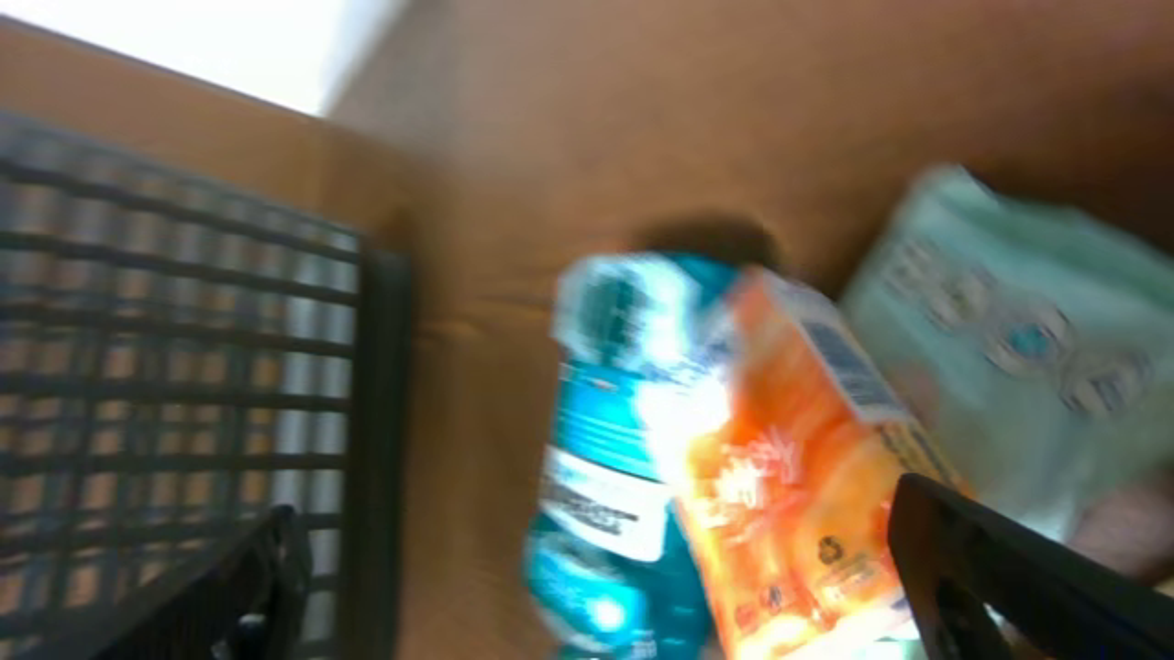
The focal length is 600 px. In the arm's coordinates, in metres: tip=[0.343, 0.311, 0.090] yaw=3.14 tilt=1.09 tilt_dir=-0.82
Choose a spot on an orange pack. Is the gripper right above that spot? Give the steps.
Orange pack: at (784, 484)
Where the gripper would land: (789, 533)
Offset right in the picture ≈ -0.001 m
Offset up in the picture ≈ 0.010 m
Picture right, in the arm's axes = (cos(yaw), sin(yaw)) = (cos(3.14), sin(3.14)) = (-1.000, 0.002)
Picture up, in the arm's axes = (-sin(yaw), cos(yaw)) = (-0.002, -1.000)
Move = offset right × picture right + offset up × picture up = -0.001 × (-1.000, 0.002) + 0.010 × (-0.002, -1.000) = (0.001, -0.010) m
New position = tip + move = (0.343, 0.311) + (0.001, -0.010) = (0.344, 0.301) m
Length of the move = √(0.001² + (-0.010)²) = 0.010 m
Lined up (within 0.02 m)? 0.010 < 0.02, so yes
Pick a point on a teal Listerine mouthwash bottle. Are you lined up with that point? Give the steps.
Teal Listerine mouthwash bottle: at (613, 580)
Where the gripper would land: (789, 533)
Offset right in the picture ≈ -0.069 m
Offset up in the picture ≈ -0.017 m
Picture right, in the arm's axes = (cos(yaw), sin(yaw)) = (cos(3.14), sin(3.14)) = (-1.000, 0.002)
Picture up, in the arm's axes = (-sin(yaw), cos(yaw)) = (-0.002, -1.000)
Move = offset right × picture right + offset up × picture up = -0.069 × (-1.000, 0.002) + (-0.017) × (-0.002, -1.000) = (0.069, 0.017) m
New position = tip + move = (0.343, 0.311) + (0.069, 0.017) = (0.412, 0.328) m
Length of the move = √(0.069² + 0.017²) = 0.071 m
Lined up (within 0.02 m)? 0.071 ≥ 0.02, so no
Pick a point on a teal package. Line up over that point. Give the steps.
Teal package: at (1009, 301)
Where the gripper would land: (789, 533)
Offset right in the picture ≈ 0.043 m
Offset up in the picture ≈ 0.044 m
Picture right, in the arm's axes = (cos(yaw), sin(yaw)) = (cos(3.14), sin(3.14)) = (-1.000, 0.002)
Picture up, in the arm's axes = (-sin(yaw), cos(yaw)) = (-0.002, -1.000)
Move = offset right × picture right + offset up × picture up = 0.043 × (-1.000, 0.002) + 0.044 × (-0.002, -1.000) = (-0.043, -0.044) m
New position = tip + move = (0.343, 0.311) + (-0.043, -0.044) = (0.300, 0.267) m
Length of the move = √((-0.043)² + (-0.044)²) = 0.062 m
Lined up before the move (within 0.02 m)? 0.062 ≥ 0.02, so no
